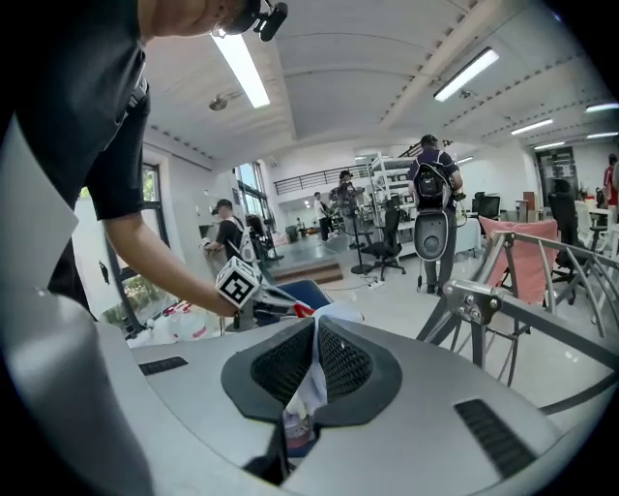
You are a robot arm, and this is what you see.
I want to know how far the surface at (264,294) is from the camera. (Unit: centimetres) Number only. 31.7
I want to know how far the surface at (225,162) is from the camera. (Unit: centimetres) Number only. 254.6
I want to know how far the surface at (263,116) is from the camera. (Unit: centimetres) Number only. 177.5
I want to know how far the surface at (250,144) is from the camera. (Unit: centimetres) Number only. 242.5
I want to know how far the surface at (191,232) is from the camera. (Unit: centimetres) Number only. 161.1
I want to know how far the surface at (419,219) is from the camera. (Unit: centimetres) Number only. 121.8
